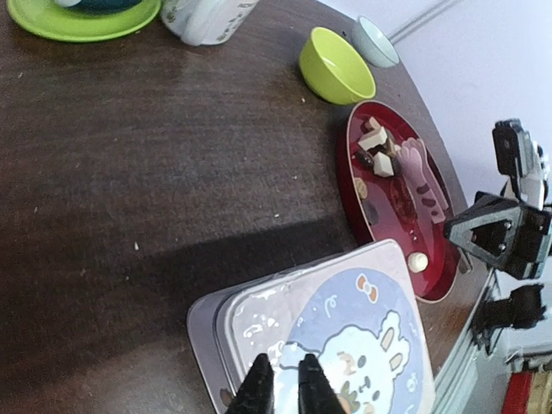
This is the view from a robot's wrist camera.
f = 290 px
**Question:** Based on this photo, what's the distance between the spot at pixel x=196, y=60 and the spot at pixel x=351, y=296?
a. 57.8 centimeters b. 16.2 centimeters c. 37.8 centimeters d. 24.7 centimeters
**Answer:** d

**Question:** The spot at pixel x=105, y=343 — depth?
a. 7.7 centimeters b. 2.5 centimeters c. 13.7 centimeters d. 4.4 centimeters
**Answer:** c

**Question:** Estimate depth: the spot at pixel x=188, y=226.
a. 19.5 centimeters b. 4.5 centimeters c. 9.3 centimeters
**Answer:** a

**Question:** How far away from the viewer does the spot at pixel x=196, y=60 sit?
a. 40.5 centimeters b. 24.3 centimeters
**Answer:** b

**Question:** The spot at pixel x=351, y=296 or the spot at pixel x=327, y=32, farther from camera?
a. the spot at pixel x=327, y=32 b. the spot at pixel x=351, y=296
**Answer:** a

